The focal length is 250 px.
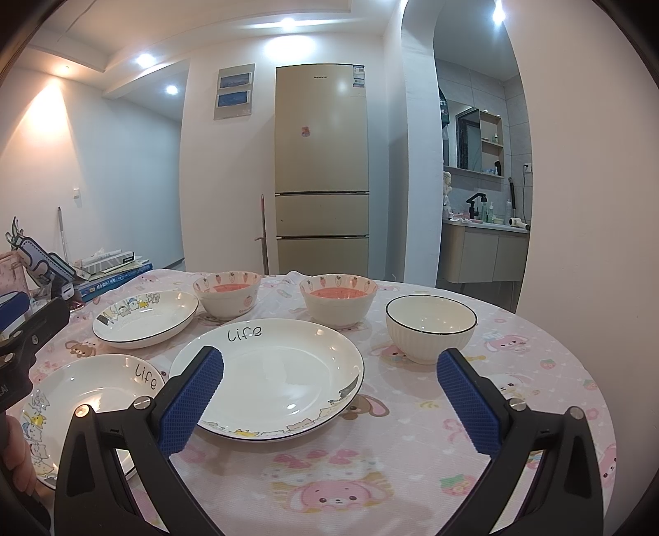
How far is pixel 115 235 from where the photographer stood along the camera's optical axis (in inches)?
84.13

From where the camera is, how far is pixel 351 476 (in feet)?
0.48

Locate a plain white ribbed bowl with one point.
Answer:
(431, 328)

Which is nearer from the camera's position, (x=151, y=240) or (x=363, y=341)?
(x=363, y=341)

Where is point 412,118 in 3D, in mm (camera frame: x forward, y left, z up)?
(1277, -516, 961)

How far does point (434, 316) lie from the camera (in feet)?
1.09

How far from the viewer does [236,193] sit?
5.866ft

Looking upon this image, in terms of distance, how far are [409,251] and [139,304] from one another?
1440 mm

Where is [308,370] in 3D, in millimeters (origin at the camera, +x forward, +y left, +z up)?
(270, 23, -107)

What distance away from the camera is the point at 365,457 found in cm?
16.4

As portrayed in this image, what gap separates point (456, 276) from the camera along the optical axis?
5.183ft

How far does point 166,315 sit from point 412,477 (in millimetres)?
446

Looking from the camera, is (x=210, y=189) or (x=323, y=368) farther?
(x=210, y=189)

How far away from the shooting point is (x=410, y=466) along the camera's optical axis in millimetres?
150

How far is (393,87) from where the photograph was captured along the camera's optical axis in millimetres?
1428

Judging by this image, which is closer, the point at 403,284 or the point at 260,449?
the point at 260,449

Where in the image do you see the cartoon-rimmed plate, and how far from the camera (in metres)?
(144, 316), 0.373 metres

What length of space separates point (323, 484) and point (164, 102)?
384.0 centimetres

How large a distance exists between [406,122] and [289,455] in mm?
1661
